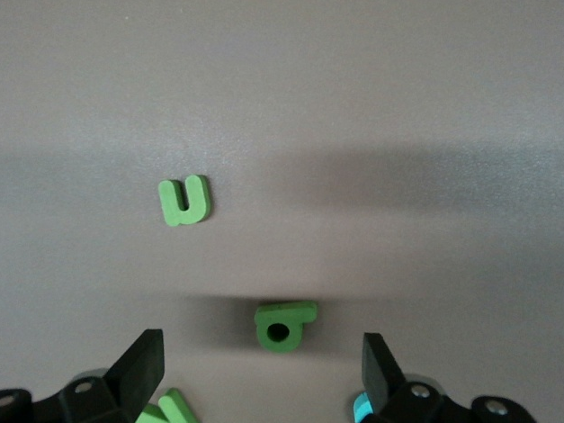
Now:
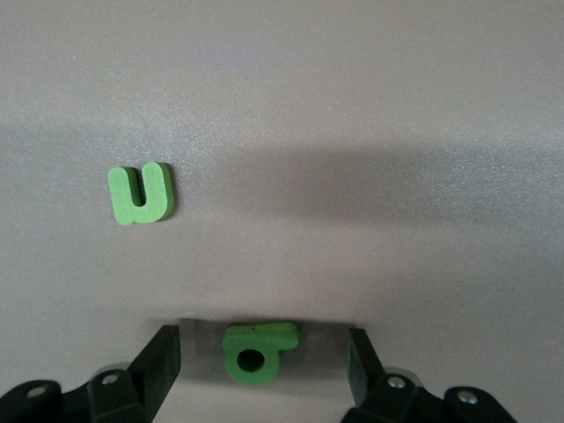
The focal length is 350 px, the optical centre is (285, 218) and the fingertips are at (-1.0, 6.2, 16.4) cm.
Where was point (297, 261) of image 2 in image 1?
[312, 249]
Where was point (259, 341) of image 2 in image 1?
[284, 316]
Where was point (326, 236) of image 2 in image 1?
[335, 228]
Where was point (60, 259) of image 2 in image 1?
[121, 257]
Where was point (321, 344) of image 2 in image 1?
[336, 317]
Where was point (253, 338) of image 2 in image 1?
[279, 314]
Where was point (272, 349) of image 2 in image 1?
[295, 322]
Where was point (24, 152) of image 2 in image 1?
[91, 172]
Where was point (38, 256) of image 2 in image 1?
[103, 254]
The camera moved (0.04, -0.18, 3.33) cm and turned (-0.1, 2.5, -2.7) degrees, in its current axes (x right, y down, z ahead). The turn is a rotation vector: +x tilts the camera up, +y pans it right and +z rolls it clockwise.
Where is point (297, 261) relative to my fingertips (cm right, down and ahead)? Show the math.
Same point in image 1: (312, 249)
Lens distortion: small
With the camera's turn undone = (312, 249) rotated by (0.1, -2.5, 2.7) degrees = (295, 249)
Parallax in y = 249 − 261 = -12 px
Pixels from centre = 249 − 218 = 31 px
Depth = (focal length × move down − pixels from centre × move ahead) ÷ parallax = (350 × (-0.18) − 31 × 3.33) ÷ (-12) = (-63 − 103.23) ÷ (-12) = -166.23 ÷ (-12) = 13.9 cm
Right of the camera = (x − centre x) × depth ÷ focal length = (297 − 285) × 13.9 ÷ 350 = 0.5 cm
Down from the camera = (y − centre y) × depth ÷ focal length = (261 − 218) × 13.9 ÷ 350 = 1.7 cm
From the fingertips = (right, down, depth) − fingertips = (0.5, 1.7, 13.9) − (-1.0, 6.2, 16.4) = (1.5, -4.5, -2.5) cm
Between the fingers? no
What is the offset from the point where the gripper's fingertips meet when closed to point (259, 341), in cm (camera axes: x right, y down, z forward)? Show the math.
Same point in image 1: (284, 316)
Lens distortion: small
With the camera's turn undone = (284, 316) rotated by (0.1, -2.5, 2.7) degrees = (264, 315)
Parallax in y = 315 − 341 = -26 px
Pixels from centre = 315 − 218 = 97 px
Depth = (focal length × move down − pixels from centre × move ahead) ÷ parallax = (350 × (-0.18) − 97 × 3.33) ÷ (-26) = (-63 − 323.01) ÷ (-26) = -386.01 ÷ (-26) = 14.8 cm
Right of the camera = (x − centre x) × depth ÷ focal length = (259 − 285) × 14.8 ÷ 350 = -1.1 cm
Down from the camera = (y − centre y) × depth ÷ focal length = (341 − 218) × 14.8 ÷ 350 = 5.2 cm
From the fingertips = (right, down, depth) − fingertips = (-1.1, 5.2, 14.8) − (-1.0, 6.2, 16.4) = (-0.1, -1.0, -1.6) cm
Between the fingers? maybe
